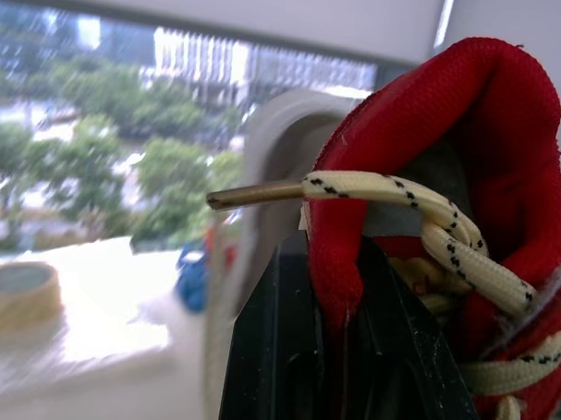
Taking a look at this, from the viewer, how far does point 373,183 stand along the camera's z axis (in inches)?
2.55

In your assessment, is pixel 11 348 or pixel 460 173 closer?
pixel 460 173

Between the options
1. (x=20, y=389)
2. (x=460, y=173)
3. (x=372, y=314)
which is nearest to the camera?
(x=372, y=314)

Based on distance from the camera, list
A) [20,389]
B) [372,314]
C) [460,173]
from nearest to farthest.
[372,314] → [460,173] → [20,389]

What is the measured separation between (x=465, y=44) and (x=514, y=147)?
0.02m

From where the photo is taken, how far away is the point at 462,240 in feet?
0.23

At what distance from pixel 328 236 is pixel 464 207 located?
4.0 centimetres

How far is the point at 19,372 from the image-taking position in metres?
0.34

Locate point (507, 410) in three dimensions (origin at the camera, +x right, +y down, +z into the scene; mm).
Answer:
(43, 38, 67)

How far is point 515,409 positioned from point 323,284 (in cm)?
4.4

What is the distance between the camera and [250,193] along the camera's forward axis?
0.08 metres

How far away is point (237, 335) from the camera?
0.06 m

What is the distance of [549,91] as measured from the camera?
68 mm

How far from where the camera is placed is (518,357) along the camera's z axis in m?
0.07

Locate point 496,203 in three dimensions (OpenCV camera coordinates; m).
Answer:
(0.048, -0.001, 0.079)

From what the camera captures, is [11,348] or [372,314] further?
[11,348]

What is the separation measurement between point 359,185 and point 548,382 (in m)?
0.05

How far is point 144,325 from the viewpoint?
439 millimetres

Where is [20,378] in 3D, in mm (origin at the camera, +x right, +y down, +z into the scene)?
(-238, 154, 335)

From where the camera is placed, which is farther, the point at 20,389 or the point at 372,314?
the point at 20,389

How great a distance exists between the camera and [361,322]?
0.198 feet

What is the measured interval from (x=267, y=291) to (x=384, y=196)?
0.03m

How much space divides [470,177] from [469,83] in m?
0.03
